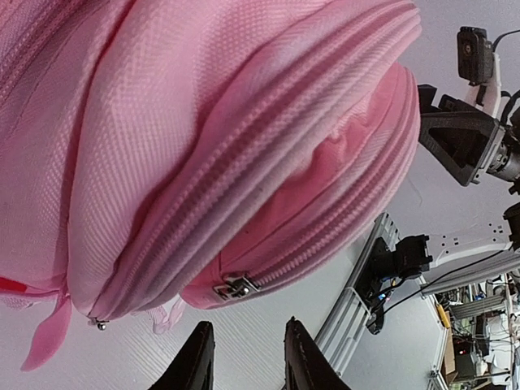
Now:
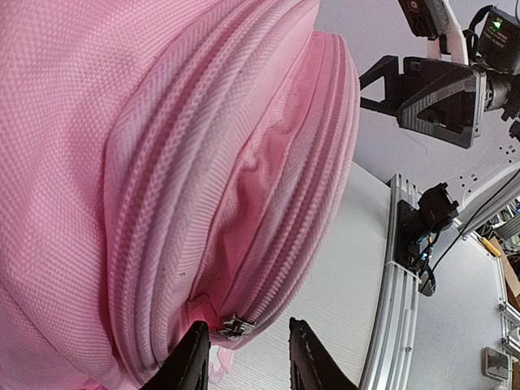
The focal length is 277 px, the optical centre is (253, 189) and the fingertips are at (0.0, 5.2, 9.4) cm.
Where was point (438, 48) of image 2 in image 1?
[475, 97]
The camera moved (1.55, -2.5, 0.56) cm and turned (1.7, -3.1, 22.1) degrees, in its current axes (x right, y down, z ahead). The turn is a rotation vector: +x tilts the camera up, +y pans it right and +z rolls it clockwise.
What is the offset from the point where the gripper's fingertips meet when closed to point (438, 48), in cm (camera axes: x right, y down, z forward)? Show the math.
In image 1: (475, 97)
Lens distortion: too large to triangulate
Depth ≈ 19.2 cm
Right of the camera ≈ 17.0 cm
Down from the camera ≈ -13.0 cm
From the fingertips = (right, down, depth) − fingertips = (17.0, -13.0, 19.2) − (0.0, 5.2, 9.4) = (17.0, -18.2, 9.8) cm
Between the fingers? no
